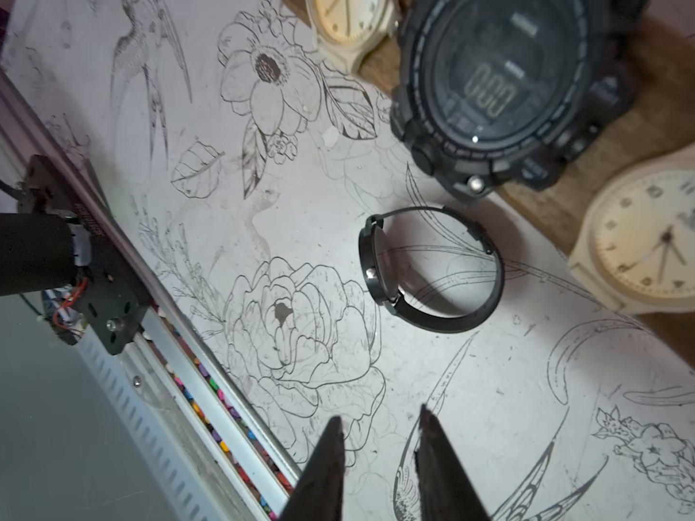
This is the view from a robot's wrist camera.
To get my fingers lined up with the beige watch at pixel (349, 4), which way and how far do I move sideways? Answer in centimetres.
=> Left: 1.0 cm
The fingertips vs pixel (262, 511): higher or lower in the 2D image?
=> Higher
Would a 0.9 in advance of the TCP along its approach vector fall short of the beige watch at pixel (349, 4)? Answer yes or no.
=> Yes
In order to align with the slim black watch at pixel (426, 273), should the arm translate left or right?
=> Right
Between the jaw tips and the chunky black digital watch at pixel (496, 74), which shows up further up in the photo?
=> The chunky black digital watch at pixel (496, 74)
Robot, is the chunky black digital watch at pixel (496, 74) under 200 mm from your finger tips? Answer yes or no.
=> Yes
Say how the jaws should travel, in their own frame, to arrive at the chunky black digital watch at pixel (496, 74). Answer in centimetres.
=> Right: 2.5 cm, up: 8.8 cm, forward: 1.9 cm
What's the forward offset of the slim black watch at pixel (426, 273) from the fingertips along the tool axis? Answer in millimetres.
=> 96 mm
